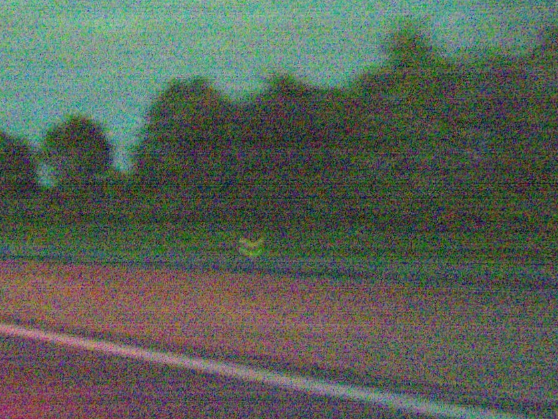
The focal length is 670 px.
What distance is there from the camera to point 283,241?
35.5 m

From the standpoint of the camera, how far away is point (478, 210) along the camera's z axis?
30120mm

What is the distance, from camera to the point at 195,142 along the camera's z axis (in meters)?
40.8

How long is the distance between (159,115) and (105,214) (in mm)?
7696

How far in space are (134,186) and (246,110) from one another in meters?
11.1

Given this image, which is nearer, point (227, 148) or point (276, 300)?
point (276, 300)

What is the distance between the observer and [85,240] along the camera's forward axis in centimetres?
4447

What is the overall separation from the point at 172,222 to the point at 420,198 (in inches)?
631

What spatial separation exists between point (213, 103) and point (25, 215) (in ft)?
68.7

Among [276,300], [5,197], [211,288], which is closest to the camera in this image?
[276,300]

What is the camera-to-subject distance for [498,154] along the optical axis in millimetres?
28740

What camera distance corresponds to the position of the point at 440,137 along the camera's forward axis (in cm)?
3511

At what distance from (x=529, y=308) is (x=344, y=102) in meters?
28.4

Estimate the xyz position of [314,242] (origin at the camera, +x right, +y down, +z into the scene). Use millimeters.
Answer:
(1724, 1603, 34407)

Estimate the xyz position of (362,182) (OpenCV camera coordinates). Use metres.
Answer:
(4.02, -1.30, 33.50)

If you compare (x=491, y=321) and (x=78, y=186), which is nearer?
(x=491, y=321)

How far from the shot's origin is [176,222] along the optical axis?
40758mm

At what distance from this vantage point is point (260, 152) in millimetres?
36566

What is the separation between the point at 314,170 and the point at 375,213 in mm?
3764

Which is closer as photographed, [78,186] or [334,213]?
[334,213]

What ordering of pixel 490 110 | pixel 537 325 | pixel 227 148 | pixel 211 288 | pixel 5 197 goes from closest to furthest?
pixel 537 325
pixel 211 288
pixel 490 110
pixel 227 148
pixel 5 197

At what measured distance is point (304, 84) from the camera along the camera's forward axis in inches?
1419

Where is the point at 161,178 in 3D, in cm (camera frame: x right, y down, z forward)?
(-823, -206, 4562)
